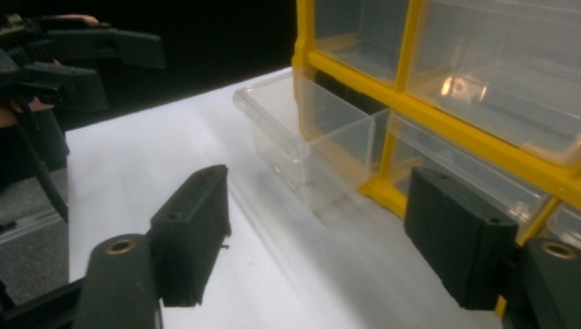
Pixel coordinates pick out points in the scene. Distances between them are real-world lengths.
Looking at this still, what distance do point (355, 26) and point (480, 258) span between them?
0.791 ft

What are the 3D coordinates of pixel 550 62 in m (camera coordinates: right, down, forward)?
(0.131, -0.052, 0.148)

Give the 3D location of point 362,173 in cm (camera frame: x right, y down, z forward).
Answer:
(6.8, 0.7, 27.6)

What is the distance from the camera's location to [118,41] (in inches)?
9.29

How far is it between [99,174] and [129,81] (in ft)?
0.868

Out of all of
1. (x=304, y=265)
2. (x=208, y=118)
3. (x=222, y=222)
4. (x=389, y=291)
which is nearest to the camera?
(x=222, y=222)

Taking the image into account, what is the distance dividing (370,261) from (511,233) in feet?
0.659

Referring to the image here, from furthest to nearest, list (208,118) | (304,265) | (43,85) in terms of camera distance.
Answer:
(208,118)
(304,265)
(43,85)

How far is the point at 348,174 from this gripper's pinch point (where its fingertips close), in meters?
0.160

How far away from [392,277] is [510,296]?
190 mm

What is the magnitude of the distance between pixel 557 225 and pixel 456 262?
13.6 centimetres

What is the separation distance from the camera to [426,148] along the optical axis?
0.712 feet

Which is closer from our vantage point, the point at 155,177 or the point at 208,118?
the point at 155,177

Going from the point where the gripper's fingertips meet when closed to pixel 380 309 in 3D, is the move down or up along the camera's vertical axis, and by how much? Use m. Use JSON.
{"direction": "down", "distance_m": 0.100}

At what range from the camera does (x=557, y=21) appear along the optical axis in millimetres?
141

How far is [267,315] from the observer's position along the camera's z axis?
0.734 ft

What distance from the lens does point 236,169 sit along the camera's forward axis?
35.9 cm

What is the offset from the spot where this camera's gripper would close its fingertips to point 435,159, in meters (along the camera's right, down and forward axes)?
(0.095, -0.012, 0.099)

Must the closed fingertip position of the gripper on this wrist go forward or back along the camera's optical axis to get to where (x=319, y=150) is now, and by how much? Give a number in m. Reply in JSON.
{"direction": "forward", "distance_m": 0.113}

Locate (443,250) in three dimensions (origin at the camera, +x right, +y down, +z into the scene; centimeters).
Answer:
(4.1, 2.2, 7.8)

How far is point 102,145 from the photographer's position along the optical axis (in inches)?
16.35

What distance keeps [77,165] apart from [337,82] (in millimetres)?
348

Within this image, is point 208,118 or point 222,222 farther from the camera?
point 208,118

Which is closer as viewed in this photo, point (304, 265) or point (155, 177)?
point (304, 265)

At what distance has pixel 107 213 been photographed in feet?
1.046

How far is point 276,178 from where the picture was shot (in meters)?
0.339

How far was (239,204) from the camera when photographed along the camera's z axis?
0.314 meters
